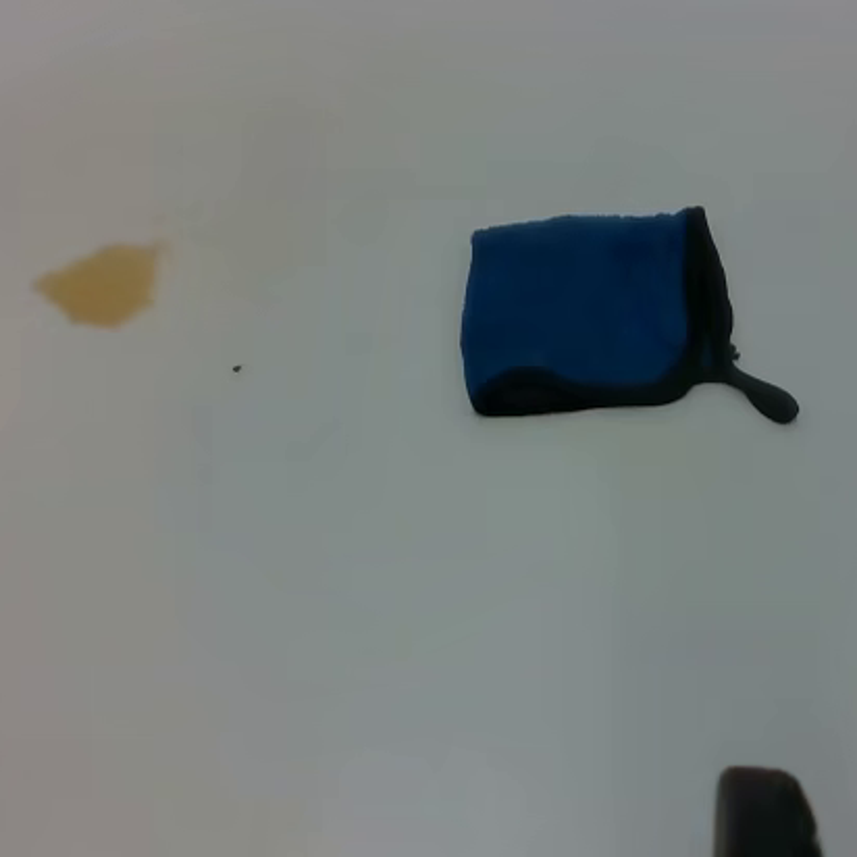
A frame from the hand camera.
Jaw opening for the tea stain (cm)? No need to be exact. Something like 5cm.
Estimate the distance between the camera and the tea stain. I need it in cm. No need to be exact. I'd estimate 63cm.
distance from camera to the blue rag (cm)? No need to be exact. Roughly 59cm.
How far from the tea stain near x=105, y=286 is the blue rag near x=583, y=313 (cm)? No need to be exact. Roughly 24cm in a straight line.
